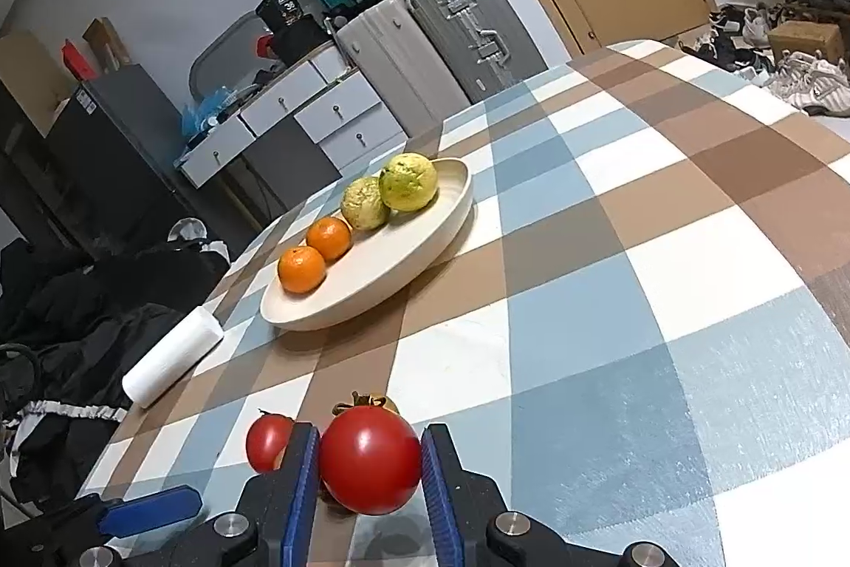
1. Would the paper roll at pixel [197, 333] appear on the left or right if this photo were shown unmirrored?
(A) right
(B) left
(B)
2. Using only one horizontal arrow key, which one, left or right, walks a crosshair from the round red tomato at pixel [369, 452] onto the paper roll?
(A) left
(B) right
(A)
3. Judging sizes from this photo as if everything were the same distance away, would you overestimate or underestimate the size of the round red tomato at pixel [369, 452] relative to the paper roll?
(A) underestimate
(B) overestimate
(B)
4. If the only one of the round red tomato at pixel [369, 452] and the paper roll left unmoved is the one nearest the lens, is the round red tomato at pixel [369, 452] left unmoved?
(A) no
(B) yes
(B)
